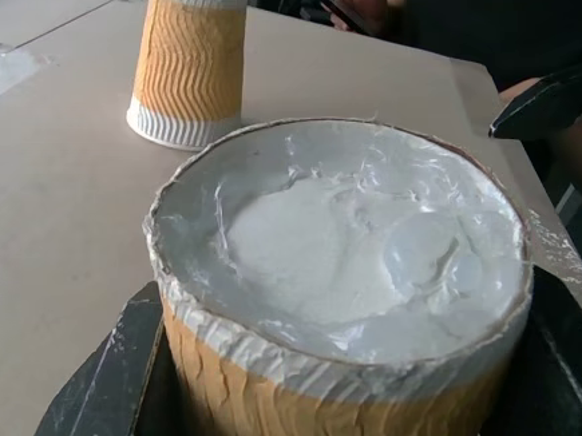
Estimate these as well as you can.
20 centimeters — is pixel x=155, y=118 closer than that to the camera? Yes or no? no
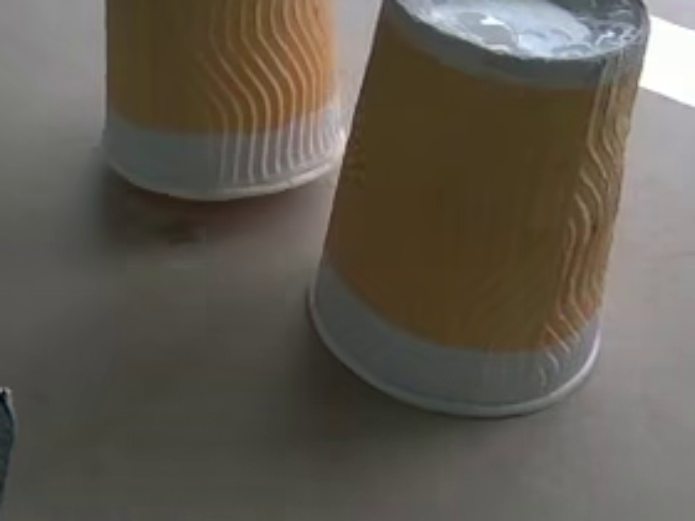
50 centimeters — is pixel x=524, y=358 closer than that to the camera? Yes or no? yes
